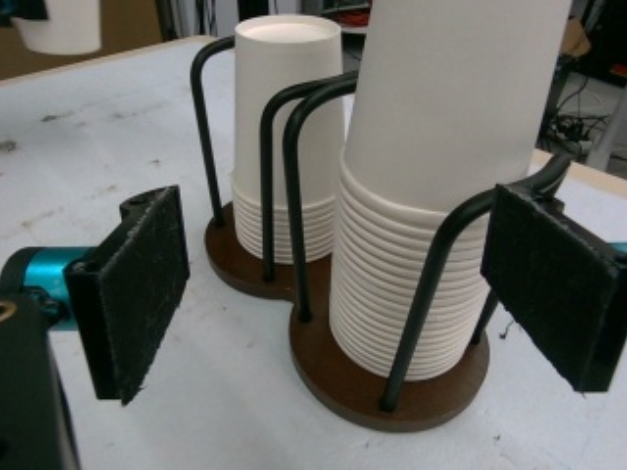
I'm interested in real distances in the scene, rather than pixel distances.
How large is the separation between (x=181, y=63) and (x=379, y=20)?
0.533m

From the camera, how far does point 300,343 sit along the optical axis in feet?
0.734

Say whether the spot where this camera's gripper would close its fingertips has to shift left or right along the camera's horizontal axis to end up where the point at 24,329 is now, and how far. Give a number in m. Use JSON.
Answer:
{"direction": "left", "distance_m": 0.047}

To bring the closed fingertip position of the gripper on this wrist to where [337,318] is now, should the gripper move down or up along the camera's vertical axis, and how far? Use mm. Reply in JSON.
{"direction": "down", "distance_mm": 35}

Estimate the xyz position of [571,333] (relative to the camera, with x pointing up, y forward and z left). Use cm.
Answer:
(-1.8, 7.7, -4.6)

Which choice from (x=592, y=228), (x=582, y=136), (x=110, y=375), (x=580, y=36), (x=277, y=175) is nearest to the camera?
(x=110, y=375)

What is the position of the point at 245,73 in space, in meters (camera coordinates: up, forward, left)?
(0.081, 0.212, 0.034)

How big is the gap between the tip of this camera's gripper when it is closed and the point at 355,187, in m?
0.054

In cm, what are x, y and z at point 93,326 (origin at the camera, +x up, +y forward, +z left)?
(-1.5, 6.8, 3.6)

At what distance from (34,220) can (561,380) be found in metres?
0.365

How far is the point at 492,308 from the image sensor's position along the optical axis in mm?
215

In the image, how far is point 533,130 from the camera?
0.140 metres

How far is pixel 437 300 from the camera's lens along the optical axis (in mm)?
175

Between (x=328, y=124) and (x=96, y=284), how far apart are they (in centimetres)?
18.4

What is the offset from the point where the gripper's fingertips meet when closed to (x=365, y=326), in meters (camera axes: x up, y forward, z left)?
(-0.035, 0.083, -0.018)

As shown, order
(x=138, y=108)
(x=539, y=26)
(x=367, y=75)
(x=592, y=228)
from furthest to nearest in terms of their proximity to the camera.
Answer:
(x=138, y=108) > (x=592, y=228) > (x=367, y=75) > (x=539, y=26)

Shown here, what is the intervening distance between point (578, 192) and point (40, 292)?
396mm

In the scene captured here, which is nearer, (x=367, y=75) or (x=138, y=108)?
(x=367, y=75)

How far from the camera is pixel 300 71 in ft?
0.674

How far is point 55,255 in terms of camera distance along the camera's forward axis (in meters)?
0.080

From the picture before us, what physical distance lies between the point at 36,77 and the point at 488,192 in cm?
62.7

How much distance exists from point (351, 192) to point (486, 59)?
6.4 cm

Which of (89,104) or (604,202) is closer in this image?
(604,202)

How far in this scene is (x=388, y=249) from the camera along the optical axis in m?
0.162

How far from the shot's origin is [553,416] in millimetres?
209

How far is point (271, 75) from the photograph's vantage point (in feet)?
0.678

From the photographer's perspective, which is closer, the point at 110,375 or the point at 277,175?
the point at 110,375
